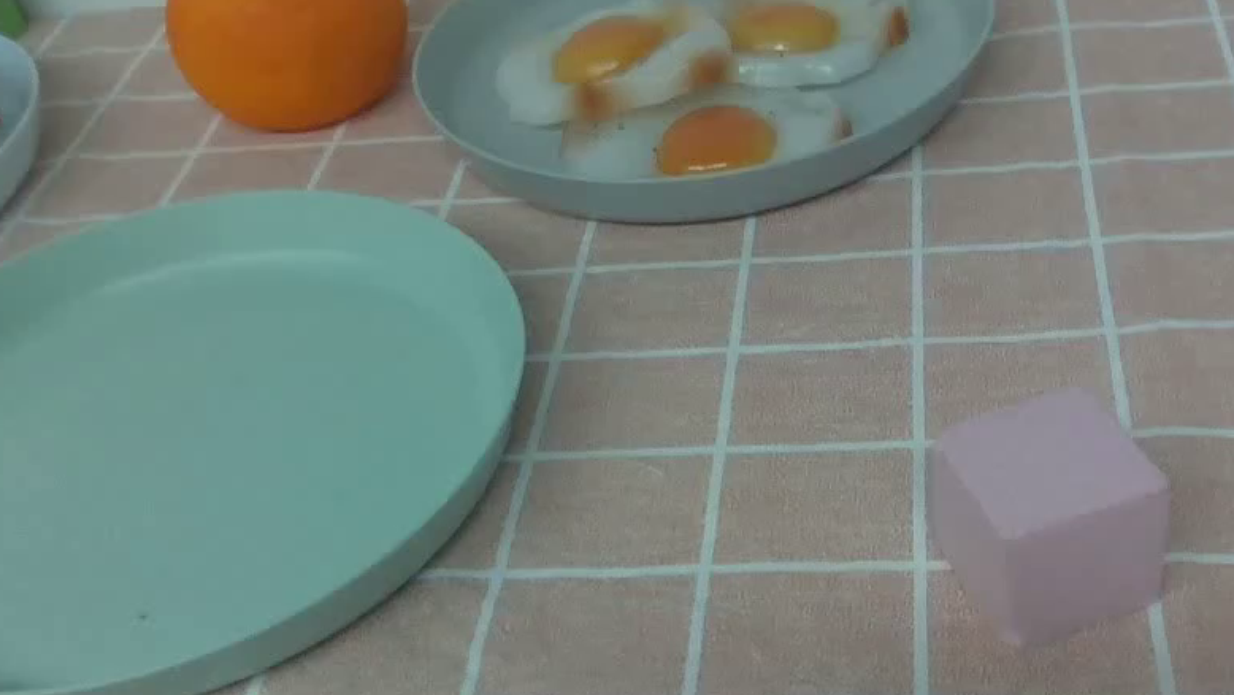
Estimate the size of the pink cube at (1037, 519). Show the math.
Real size ≈ 5.0 cm
Endpoints: (941, 554), (1163, 475)
Size in the image = √((1163 - 941)² + (554 - 475)²) = 236 px
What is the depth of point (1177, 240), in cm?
38.4
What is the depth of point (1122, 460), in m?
0.279
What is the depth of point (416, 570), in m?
0.323
